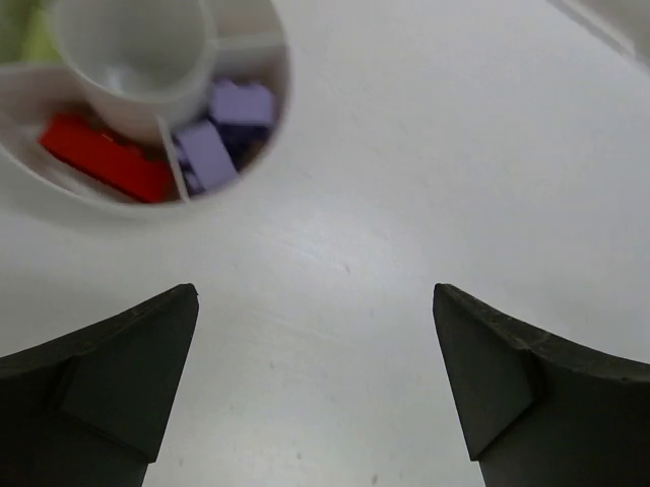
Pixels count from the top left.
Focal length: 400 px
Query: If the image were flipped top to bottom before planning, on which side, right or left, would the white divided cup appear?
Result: left
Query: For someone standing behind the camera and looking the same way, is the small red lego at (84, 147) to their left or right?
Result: left
